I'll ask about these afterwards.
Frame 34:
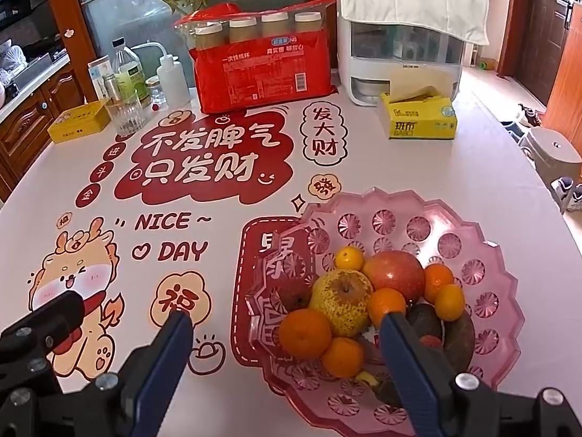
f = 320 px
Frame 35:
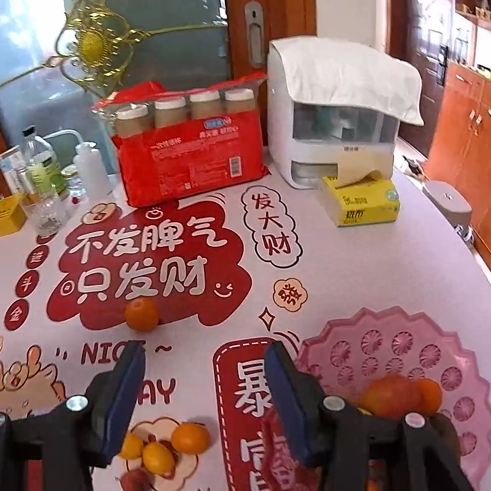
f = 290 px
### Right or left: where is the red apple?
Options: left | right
right

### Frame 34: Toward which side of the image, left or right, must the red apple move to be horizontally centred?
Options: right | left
left

